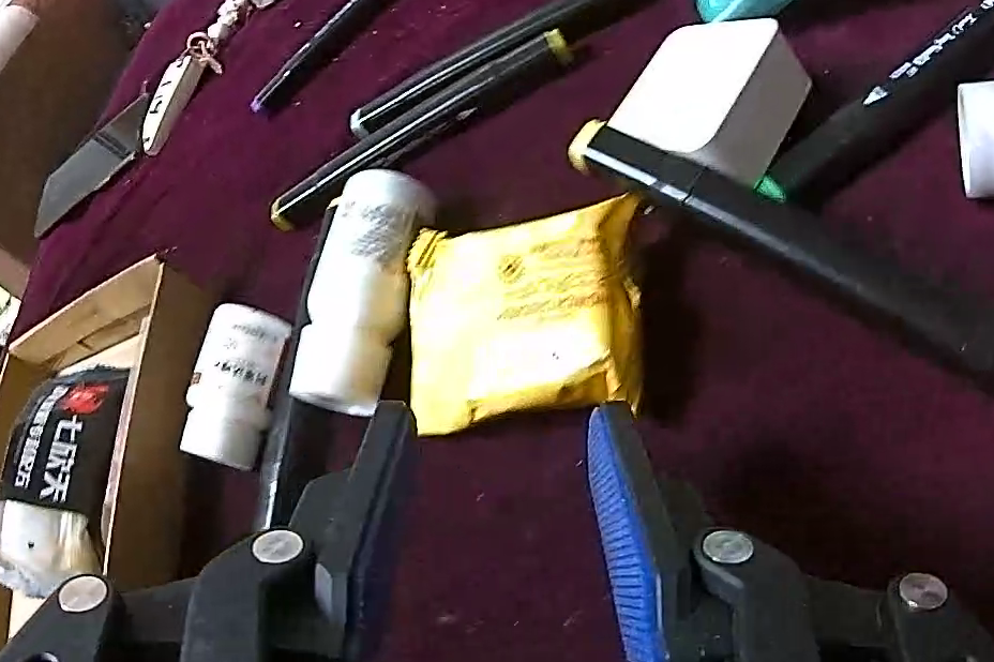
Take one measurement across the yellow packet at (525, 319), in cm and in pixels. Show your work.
Real size ≈ 5.5 cm
Opposite edges: (513, 224), (537, 408)
Size in the image = sqrt((537 - 513)^2 + (408 - 224)^2) = 186 px
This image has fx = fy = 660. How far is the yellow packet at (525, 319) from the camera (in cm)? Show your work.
Depth = focal length * real size / size in the image = 660 * 5.5 / 186 = 19.5 cm
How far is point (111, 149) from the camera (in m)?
0.506
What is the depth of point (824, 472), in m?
0.143
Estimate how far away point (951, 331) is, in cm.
12.6
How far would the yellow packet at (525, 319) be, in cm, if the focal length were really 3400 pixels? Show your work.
Depth = focal length * real size / size in the image = 3400 * 5.5 / 186 = 100.5 cm
